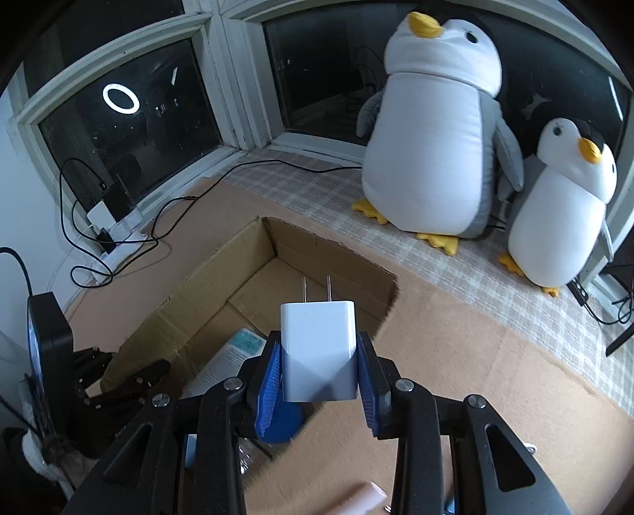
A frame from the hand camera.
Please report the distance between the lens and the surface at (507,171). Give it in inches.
7.3 in
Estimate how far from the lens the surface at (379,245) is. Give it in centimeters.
29.0 cm
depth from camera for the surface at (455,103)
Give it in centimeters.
15.8 cm
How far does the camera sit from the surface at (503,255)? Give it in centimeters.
24.8 cm
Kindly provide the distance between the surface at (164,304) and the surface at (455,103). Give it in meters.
0.333 m
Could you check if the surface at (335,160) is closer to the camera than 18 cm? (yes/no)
No
